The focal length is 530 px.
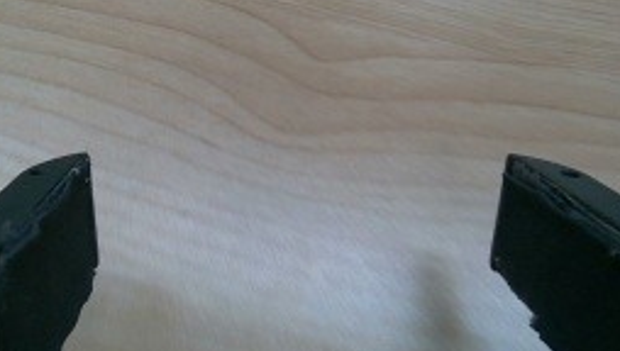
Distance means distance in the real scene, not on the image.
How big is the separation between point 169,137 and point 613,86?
0.12 m

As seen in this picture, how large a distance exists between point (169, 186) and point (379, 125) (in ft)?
0.18

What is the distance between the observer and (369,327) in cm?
12.0

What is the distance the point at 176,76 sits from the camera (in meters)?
0.14

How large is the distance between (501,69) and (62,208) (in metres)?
0.12

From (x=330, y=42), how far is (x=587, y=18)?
0.07 m

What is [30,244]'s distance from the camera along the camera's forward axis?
0.220ft

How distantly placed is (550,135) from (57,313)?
12.3cm

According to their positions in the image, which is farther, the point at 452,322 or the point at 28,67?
the point at 28,67

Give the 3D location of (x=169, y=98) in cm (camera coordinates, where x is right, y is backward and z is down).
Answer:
(-3.8, -14.1, -2.1)

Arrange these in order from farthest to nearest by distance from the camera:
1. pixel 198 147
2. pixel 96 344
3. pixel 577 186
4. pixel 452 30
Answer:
pixel 452 30 → pixel 198 147 → pixel 96 344 → pixel 577 186

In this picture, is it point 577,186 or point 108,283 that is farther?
point 108,283

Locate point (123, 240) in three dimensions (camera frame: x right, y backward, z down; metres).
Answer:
(-0.045, -0.124, 0.016)

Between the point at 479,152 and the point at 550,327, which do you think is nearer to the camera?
the point at 550,327

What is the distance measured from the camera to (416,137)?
14.0cm

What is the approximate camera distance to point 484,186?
0.446ft

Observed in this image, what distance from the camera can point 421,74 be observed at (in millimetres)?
149

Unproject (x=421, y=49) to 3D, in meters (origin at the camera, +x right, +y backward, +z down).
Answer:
(0.031, -0.152, -0.035)

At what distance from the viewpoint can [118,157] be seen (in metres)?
0.13

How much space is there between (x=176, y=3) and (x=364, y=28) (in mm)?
57

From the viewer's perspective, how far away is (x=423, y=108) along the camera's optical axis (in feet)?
0.47

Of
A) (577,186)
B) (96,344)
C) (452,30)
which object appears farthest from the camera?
(452,30)

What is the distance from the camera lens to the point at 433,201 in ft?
0.44
